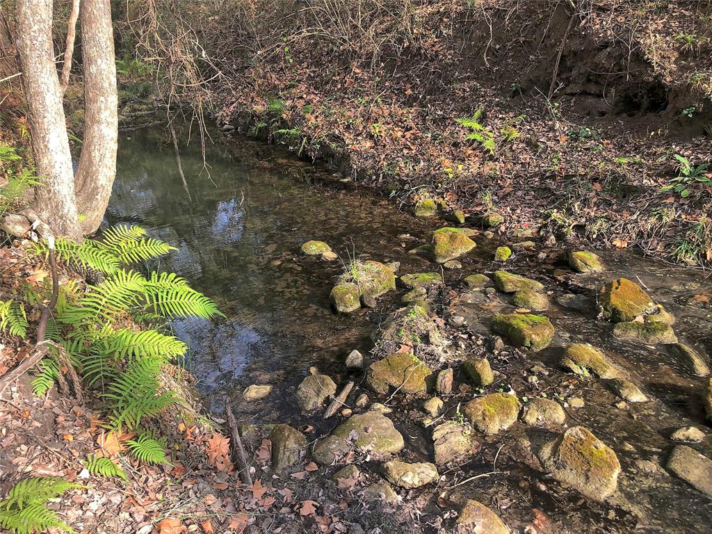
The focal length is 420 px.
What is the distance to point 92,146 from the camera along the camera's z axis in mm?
5430

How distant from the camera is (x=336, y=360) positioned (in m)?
4.73

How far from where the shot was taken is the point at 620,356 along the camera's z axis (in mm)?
4438

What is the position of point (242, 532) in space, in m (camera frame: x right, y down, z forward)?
(-0.72, 1.68, 2.68)

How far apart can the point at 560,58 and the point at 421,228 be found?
552 centimetres

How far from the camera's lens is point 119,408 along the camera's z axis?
290 cm

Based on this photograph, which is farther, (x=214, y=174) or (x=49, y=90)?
(x=214, y=174)

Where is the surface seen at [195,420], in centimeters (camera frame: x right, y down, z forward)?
(-132, 126, 349)

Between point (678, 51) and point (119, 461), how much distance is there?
10.4m

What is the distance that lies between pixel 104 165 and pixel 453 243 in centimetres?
510

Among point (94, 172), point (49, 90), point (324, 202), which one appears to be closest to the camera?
point (49, 90)

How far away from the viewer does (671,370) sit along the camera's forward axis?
420 cm

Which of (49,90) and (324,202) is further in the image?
(324,202)

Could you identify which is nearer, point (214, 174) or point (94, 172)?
point (94, 172)

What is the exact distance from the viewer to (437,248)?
22.2 ft

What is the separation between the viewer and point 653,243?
6320 millimetres

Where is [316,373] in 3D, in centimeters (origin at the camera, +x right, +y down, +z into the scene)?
(-43, 114, 452)

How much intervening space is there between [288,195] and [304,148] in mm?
2843

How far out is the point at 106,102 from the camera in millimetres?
5363

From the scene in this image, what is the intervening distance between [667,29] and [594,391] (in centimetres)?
795

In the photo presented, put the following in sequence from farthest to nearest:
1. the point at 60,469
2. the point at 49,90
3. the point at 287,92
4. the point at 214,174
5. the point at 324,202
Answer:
the point at 287,92, the point at 214,174, the point at 324,202, the point at 49,90, the point at 60,469

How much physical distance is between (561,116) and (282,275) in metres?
7.04

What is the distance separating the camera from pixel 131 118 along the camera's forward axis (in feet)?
55.8
